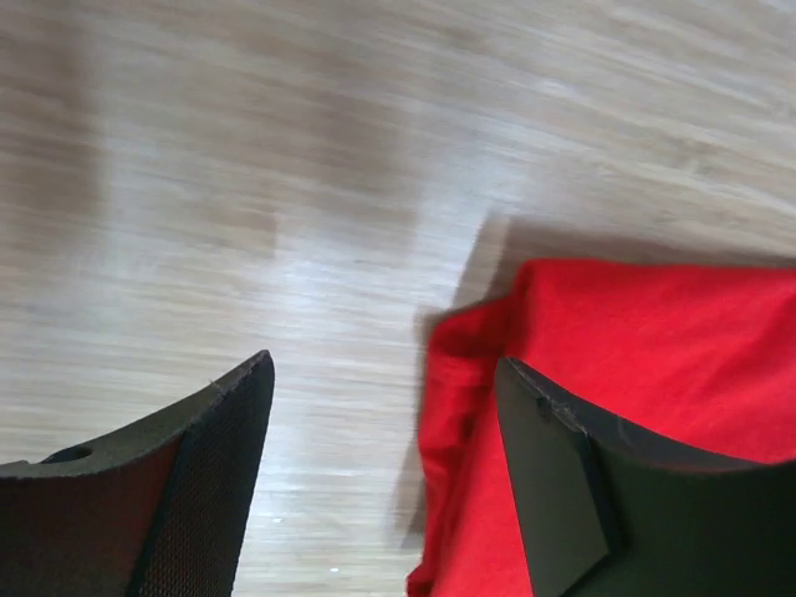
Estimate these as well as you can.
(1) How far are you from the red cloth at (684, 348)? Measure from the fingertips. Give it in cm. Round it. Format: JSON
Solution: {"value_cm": 14}
